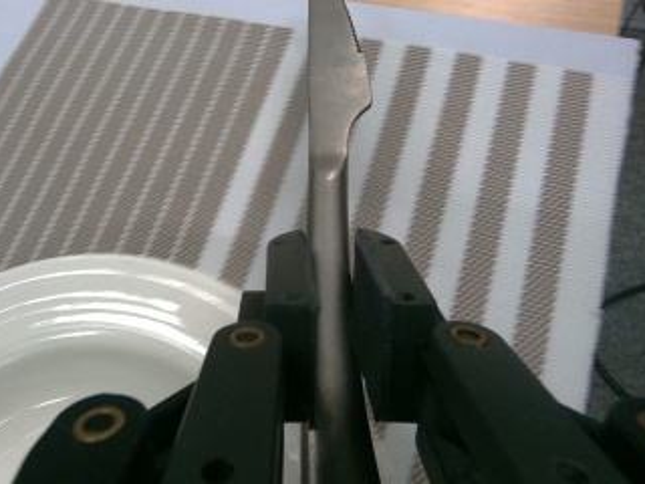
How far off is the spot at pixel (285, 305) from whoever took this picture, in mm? Depth: 77 mm.
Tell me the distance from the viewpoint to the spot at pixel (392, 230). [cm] The spot at pixel (392, 230) sits about 17.9 cm away.
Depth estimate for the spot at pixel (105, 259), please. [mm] The depth is 144 mm.
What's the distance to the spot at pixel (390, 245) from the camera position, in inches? Looks like 3.8 in.
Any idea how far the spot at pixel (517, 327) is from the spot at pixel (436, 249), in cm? It's about 4.0 cm.
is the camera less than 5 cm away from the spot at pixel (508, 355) No
